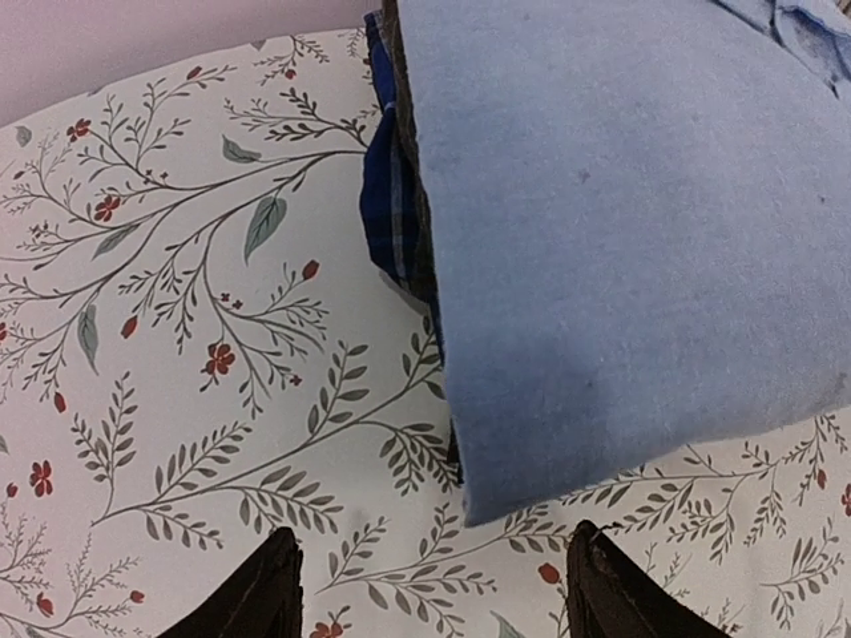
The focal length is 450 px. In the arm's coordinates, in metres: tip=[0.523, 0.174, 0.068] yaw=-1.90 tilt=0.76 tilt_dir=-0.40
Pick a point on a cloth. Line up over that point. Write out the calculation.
Cloth: pixel (633, 162)
Going straight down, the gripper lands at: (423, 517)
Error right in the picture ≈ 0.038 m
Error up in the picture ≈ 0.071 m
Picture right, in the arm's axes = (cos(yaw), sin(yaw)) = (cos(-1.90), sin(-1.90)) = (-0.323, -0.946)
Picture up, in the arm's axes = (-sin(yaw), cos(yaw)) = (0.946, -0.323)
Move = error right * picture right + error up * picture up = 0.038 * (-0.323, -0.946) + 0.071 * (0.946, -0.323) = (0.055, -0.059) m
Target = tip + move = (0.523, 0.174) + (0.055, -0.059) = (0.578, 0.115) m
Distance to move = sqrt(0.055^2 + (-0.059)^2) = 0.081 m
Lined up to begin with (within 0.02 m)? 0.081 >= 0.02, so no
